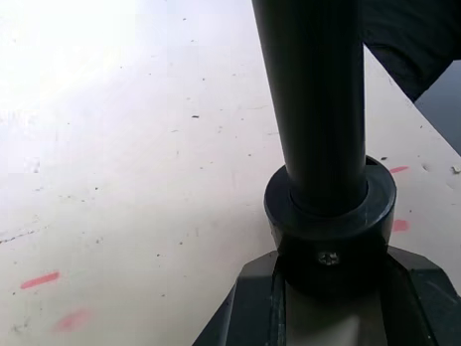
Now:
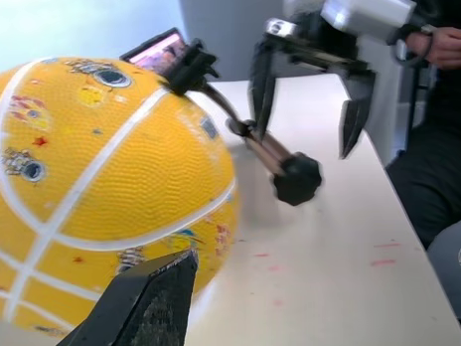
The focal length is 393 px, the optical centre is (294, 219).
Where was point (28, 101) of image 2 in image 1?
out of view
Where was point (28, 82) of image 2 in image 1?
out of view
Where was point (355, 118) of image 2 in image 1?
out of view
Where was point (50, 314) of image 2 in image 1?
out of view
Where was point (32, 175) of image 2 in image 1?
out of view
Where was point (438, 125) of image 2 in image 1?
out of view
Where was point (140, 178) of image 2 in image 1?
out of view
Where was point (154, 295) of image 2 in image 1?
on the gripper
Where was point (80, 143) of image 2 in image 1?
out of view
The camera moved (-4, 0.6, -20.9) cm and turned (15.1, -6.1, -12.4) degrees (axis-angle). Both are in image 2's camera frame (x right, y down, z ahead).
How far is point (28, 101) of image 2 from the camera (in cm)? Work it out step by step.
In image 1: out of view, so can't triangulate
Estimated depth ≈ 17.2 cm
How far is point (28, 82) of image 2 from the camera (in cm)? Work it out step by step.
In image 1: out of view, so can't triangulate
Estimated depth ≈ 18.0 cm
